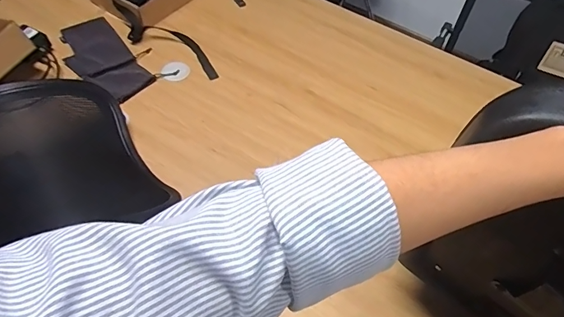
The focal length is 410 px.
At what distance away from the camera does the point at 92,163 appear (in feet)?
2.803

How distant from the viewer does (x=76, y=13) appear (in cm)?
129.6

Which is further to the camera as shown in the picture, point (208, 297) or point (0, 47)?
point (0, 47)

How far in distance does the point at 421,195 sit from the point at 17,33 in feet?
3.241

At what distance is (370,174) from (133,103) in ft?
2.808

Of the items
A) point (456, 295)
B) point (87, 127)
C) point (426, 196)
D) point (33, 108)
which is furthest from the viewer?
point (33, 108)

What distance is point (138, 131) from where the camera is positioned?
936 millimetres

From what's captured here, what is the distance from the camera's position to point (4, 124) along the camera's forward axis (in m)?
0.977

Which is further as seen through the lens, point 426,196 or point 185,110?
point 185,110

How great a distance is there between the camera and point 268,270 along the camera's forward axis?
0.713ft

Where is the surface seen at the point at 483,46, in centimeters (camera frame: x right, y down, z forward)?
(69.3, -38.5, 135.0)

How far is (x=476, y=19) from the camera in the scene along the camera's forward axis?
1364 millimetres

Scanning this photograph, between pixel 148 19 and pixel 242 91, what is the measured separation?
33.8 cm

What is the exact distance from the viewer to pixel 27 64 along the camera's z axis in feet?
3.357

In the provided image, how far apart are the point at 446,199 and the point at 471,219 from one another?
0.116 ft

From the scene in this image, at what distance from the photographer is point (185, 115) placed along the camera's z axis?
0.988 meters

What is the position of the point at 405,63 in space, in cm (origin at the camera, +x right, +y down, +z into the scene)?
(37.4, -28.4, 120.2)

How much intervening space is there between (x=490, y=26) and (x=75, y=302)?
1470 mm

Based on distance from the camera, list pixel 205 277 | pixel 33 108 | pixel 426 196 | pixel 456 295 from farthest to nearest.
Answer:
pixel 33 108
pixel 456 295
pixel 426 196
pixel 205 277

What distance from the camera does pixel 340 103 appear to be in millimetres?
1045

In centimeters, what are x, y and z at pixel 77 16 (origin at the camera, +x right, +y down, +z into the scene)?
(-60.9, -42.5, 130.0)

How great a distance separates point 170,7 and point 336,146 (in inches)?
43.01

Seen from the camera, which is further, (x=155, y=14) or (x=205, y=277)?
(x=155, y=14)
